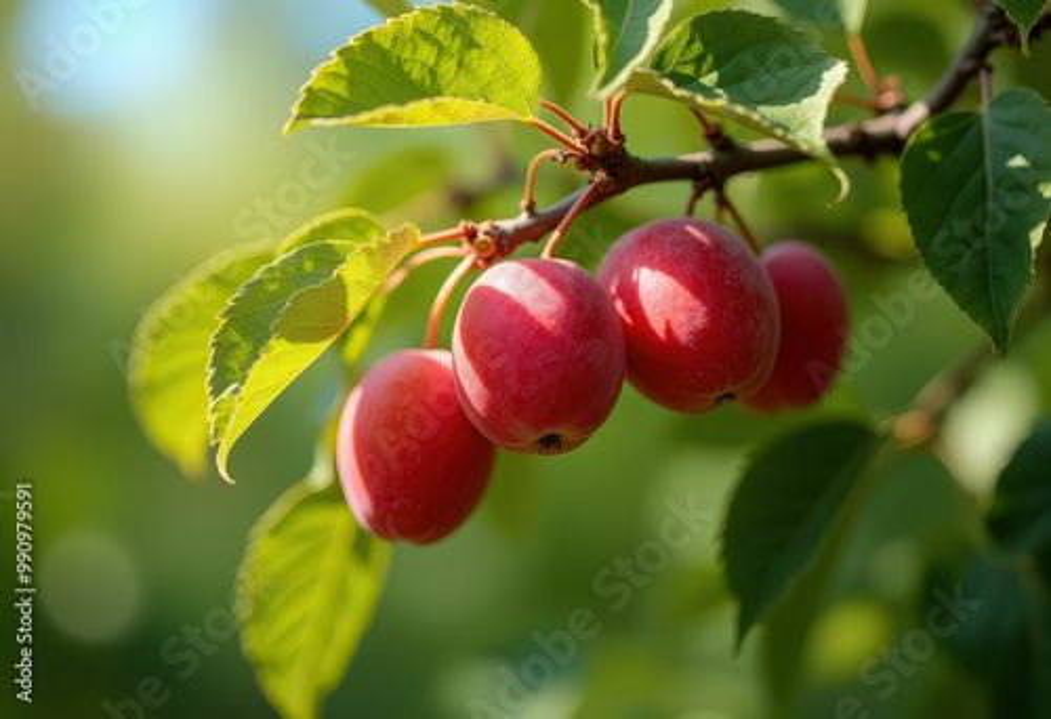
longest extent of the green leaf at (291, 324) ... 0.057m.
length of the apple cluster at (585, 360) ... 0.113m.
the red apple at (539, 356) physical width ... 0.035m.
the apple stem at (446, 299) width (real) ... 0.003m.
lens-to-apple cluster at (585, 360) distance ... 0.305m.
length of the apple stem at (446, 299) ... 0.025m.
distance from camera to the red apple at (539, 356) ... 0.307m.
